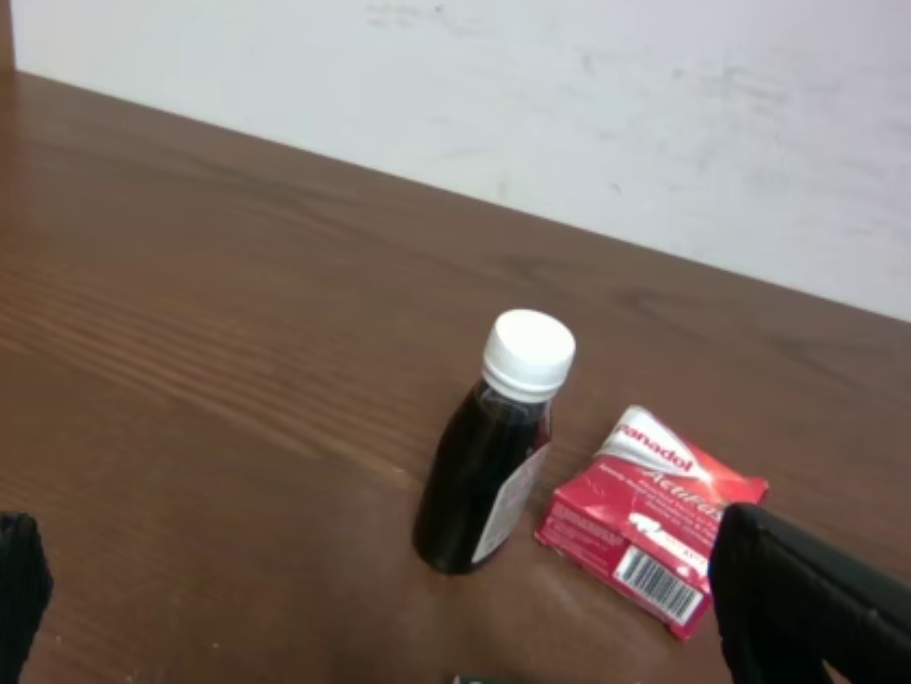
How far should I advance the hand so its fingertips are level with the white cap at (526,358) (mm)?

135

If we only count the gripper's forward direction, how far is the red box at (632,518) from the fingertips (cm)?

14.7

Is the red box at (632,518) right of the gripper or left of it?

right

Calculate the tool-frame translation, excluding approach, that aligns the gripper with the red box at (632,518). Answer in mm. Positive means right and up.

[112, -135]

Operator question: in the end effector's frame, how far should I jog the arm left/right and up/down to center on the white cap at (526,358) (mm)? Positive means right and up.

[57, -52]

